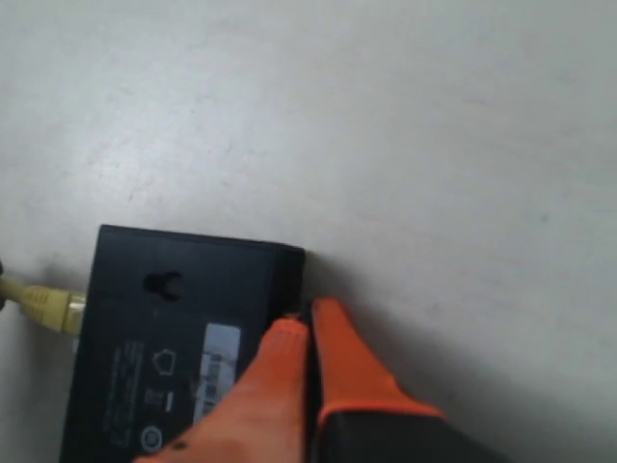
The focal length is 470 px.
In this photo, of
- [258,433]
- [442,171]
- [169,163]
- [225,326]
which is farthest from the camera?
[169,163]

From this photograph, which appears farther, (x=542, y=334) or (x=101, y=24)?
(x=101, y=24)

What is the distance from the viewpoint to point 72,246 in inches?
6.94

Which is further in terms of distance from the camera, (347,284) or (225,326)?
(347,284)

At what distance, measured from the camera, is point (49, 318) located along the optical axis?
0.146m

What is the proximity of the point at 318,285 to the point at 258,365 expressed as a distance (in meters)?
0.056

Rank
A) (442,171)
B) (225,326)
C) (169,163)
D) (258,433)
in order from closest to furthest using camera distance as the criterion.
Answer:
(258,433), (225,326), (442,171), (169,163)

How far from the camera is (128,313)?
118mm

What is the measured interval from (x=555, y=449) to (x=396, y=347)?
0.143 ft

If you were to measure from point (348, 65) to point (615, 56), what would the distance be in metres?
0.071

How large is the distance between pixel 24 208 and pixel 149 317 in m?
0.106

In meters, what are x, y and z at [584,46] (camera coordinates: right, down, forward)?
(0.072, -0.043, 0.124)

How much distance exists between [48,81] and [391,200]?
0.490ft

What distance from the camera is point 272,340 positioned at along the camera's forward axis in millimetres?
97

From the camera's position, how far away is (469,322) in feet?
0.413

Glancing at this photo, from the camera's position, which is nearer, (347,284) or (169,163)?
(347,284)

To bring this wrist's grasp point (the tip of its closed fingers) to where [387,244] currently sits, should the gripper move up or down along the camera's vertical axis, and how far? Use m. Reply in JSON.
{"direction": "up", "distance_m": 0.025}

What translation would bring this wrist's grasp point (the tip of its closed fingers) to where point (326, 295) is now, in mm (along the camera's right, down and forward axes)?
(4, -9, 20)

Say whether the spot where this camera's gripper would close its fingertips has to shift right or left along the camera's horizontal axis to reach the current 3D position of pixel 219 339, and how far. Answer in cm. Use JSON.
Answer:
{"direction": "left", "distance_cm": 2.1}

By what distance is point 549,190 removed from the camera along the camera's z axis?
0.404 feet

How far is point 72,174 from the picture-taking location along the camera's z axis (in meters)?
0.182

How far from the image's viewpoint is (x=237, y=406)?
0.073 metres

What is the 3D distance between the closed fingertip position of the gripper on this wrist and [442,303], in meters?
0.037

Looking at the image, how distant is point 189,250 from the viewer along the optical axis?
11.5 centimetres

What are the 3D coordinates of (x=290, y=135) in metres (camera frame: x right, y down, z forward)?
(-0.005, -0.025, 0.152)

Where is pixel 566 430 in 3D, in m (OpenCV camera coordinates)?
(0.062, 0.052, 0.115)
